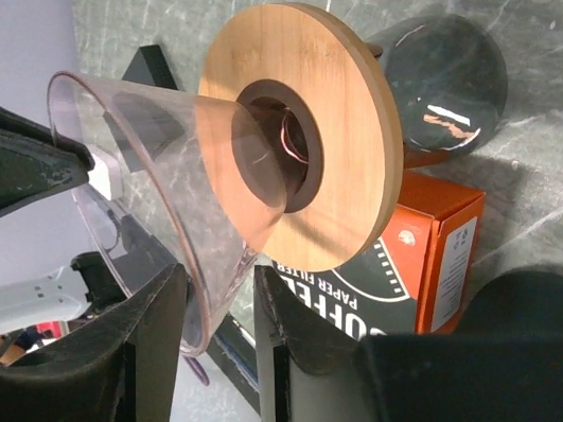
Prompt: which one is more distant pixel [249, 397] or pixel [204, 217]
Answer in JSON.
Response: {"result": "pixel [249, 397]"}

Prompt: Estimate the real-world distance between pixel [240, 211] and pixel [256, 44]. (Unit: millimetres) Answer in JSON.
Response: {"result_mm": 77}

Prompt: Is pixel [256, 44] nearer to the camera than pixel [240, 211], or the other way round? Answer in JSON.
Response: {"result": "pixel [240, 211]"}

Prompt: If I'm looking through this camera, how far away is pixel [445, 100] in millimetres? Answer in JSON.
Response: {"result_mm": 295}

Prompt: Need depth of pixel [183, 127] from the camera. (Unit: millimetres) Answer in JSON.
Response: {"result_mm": 149}

